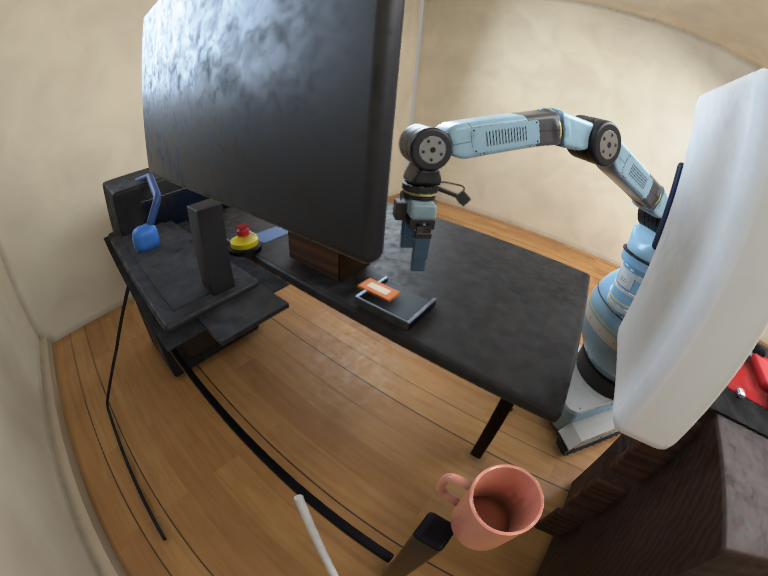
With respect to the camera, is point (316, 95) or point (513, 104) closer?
point (316, 95)

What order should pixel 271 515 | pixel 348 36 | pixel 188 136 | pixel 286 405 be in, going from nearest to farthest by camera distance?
pixel 348 36, pixel 188 136, pixel 271 515, pixel 286 405

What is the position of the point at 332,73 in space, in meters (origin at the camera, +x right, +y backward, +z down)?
(-0.052, -0.272, -0.217)

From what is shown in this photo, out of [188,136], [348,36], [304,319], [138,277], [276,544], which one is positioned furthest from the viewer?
[304,319]

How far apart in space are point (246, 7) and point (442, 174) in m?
3.706

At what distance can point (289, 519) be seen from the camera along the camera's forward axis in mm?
859

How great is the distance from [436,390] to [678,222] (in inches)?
48.94

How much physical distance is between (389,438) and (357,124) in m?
1.186

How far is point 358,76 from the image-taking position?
25.8 cm

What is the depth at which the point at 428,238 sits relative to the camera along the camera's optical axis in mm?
582

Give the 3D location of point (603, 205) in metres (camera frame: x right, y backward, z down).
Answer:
(2.289, -2.722, -0.860)

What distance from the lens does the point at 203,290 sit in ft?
2.174

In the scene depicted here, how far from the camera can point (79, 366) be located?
3.911 ft

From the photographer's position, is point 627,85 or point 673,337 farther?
point 627,85

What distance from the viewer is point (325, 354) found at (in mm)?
1564

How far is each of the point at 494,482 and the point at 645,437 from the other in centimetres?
23.6

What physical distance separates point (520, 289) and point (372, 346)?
38.01 inches

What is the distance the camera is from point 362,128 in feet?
0.924

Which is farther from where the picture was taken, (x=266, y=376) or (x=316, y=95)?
(x=266, y=376)

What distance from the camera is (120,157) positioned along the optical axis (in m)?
1.347

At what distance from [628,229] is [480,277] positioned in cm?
294.5

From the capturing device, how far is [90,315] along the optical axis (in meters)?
1.487

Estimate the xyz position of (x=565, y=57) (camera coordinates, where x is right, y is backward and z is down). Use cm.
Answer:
(183.0, -227.3, -232.5)
